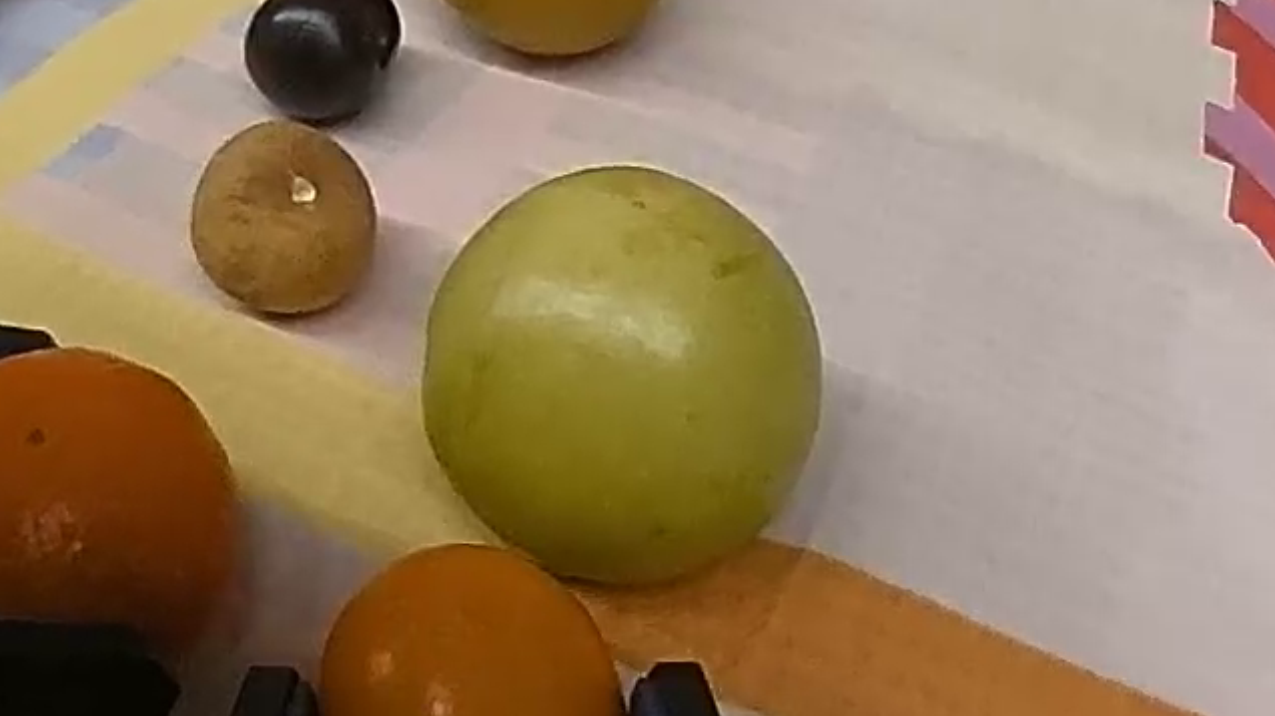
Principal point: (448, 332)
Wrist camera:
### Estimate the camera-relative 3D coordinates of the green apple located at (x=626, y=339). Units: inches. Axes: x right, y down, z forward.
(0.6, -0.1, 5.0)

